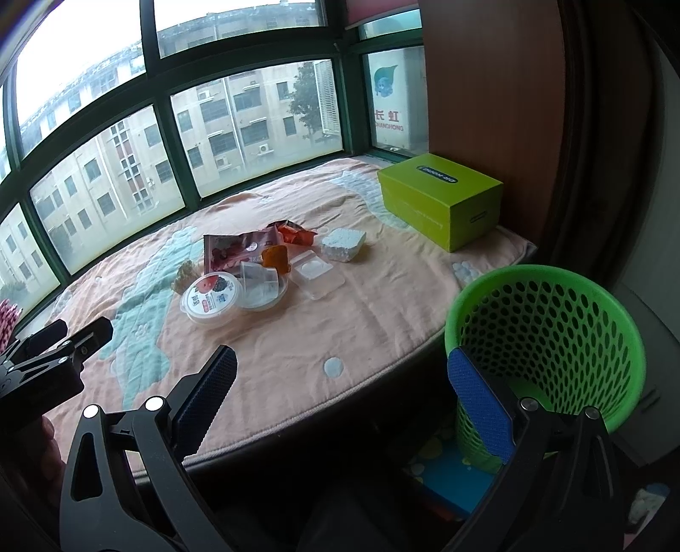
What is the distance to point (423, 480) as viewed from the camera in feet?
0.98

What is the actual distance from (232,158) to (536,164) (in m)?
0.83

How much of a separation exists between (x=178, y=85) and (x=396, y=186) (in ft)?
2.26

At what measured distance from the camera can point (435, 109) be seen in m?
0.44

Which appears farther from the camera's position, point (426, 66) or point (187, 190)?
point (187, 190)

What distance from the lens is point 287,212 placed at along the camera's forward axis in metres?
0.60

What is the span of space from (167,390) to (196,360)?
6.3 cm

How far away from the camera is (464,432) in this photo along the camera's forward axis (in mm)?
295

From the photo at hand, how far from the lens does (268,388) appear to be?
0.865 feet

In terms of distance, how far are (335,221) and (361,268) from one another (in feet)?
0.54

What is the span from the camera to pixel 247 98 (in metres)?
0.66

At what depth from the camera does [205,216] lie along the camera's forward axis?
26.52 inches

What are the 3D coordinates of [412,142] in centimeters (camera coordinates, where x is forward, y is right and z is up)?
(100.7, 30.5, 57.6)

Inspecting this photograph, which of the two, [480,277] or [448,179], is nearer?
[480,277]

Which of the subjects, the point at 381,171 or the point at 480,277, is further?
the point at 381,171

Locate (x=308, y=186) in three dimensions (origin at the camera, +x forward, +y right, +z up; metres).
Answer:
(0.711, -0.095, 0.249)

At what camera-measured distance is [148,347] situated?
12.84 inches
